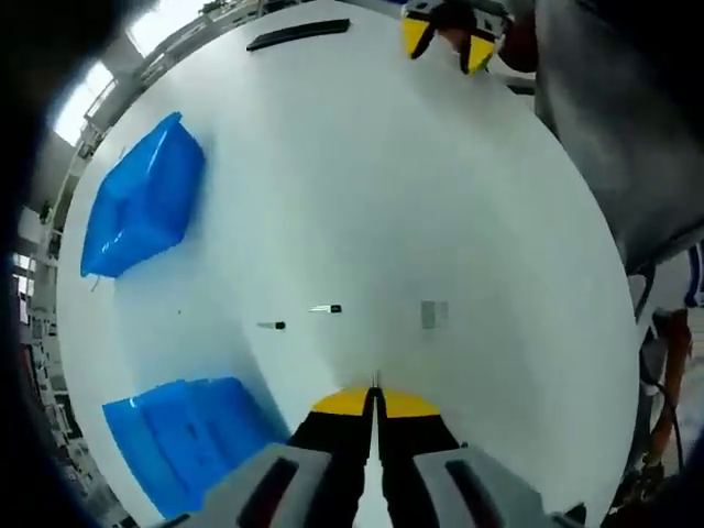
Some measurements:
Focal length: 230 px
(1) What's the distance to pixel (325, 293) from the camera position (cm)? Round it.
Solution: 13 cm
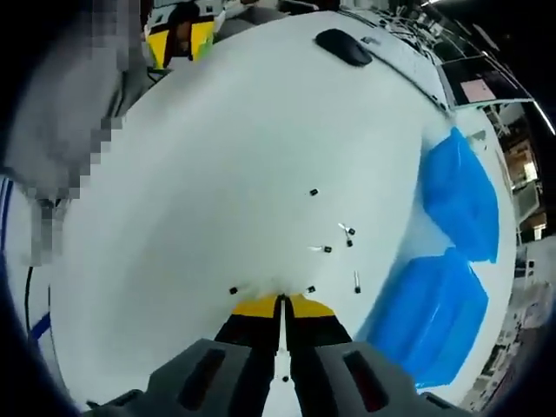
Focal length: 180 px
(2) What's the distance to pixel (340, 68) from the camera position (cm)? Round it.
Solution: 19 cm
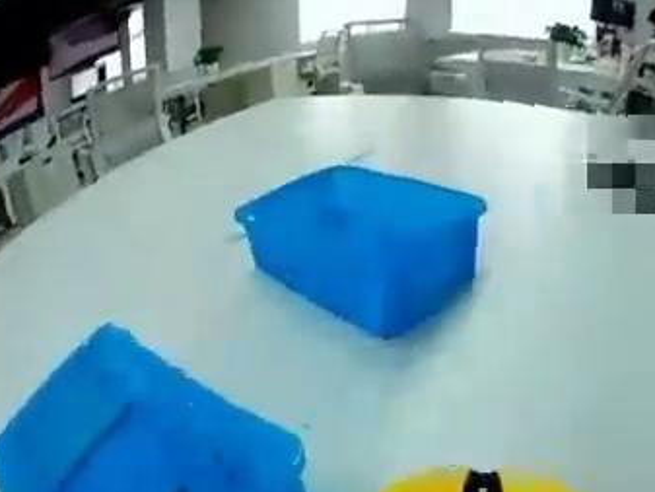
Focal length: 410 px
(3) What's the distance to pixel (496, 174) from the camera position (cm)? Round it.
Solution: 47 cm
